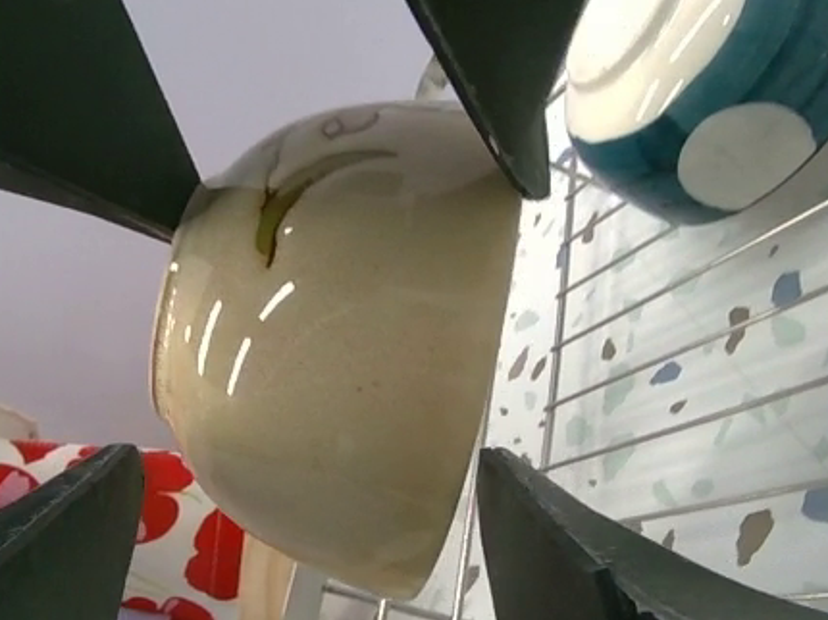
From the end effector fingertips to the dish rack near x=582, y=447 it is 8.6 inches.
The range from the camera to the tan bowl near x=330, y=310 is 5.0 inches.
